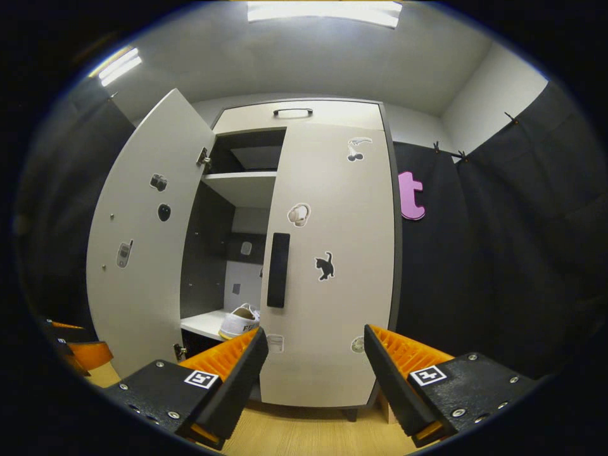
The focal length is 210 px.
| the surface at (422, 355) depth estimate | 3.1 in |
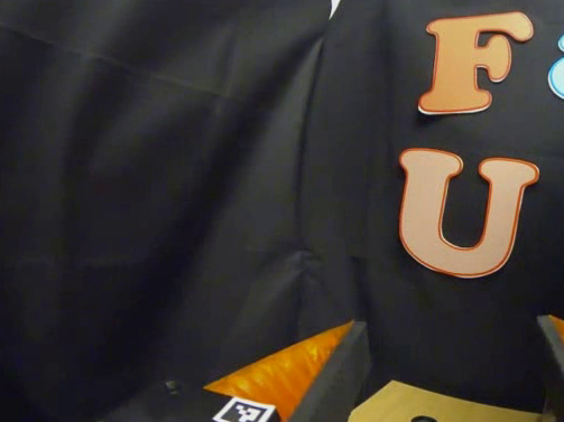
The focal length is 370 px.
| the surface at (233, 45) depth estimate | 26.0 in |
